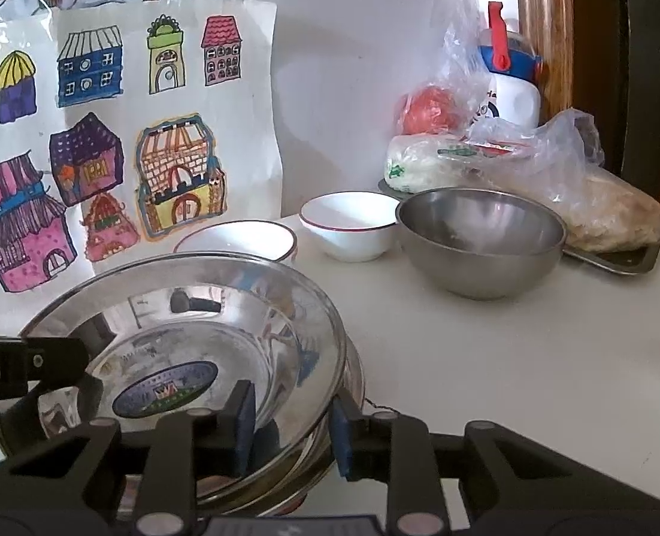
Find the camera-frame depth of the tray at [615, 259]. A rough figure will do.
The z-distance from the camera to the tray at [615, 259] is 13 inches.

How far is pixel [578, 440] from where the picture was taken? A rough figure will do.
The distance from the camera to pixel [578, 440] is 7 inches.

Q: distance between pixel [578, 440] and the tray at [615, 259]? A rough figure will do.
The actual distance between pixel [578, 440] and the tray at [615, 259] is close to 8 inches.

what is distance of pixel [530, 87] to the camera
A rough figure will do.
Seen from the camera, pixel [530, 87] lies at a depth of 18 inches.

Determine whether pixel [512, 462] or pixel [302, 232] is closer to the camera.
Measured from the camera, the closer of pixel [512, 462] and pixel [302, 232] is pixel [512, 462].

